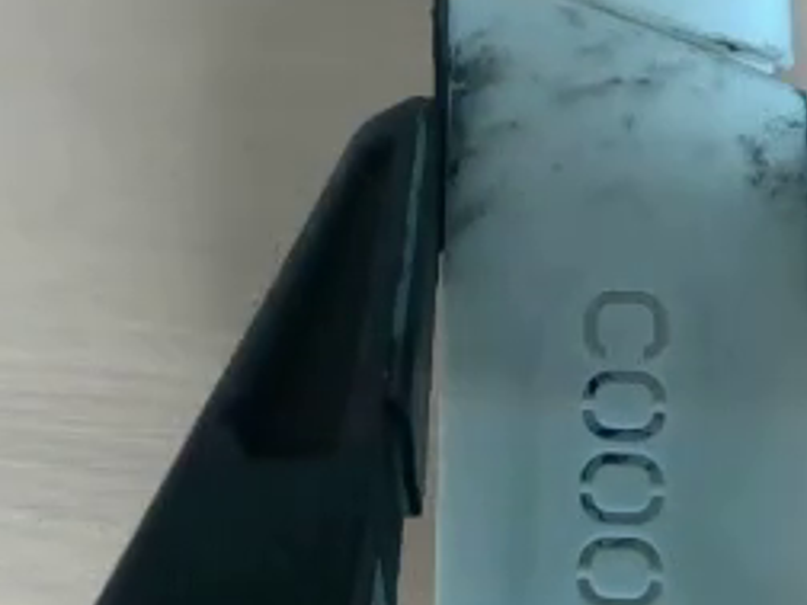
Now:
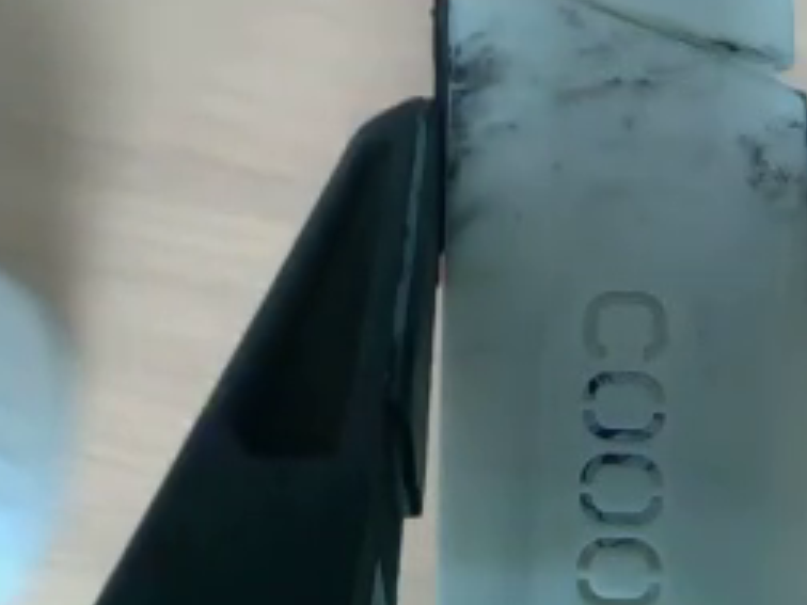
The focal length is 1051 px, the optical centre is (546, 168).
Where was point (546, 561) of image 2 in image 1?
moved
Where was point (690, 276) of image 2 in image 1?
moved
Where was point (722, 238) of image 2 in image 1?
moved
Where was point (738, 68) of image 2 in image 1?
moved
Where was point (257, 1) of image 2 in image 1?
out of view
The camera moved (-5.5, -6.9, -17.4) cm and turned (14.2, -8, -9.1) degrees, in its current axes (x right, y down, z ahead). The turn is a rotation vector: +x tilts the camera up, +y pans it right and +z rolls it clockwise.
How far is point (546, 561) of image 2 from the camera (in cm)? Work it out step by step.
Same point in image 1: it moved, so can't triangulate
Depth by eye ≈ 11.6 cm
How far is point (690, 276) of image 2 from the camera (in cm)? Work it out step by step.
Same point in image 1: it moved, so can't triangulate
Depth by eye ≈ 12.2 cm
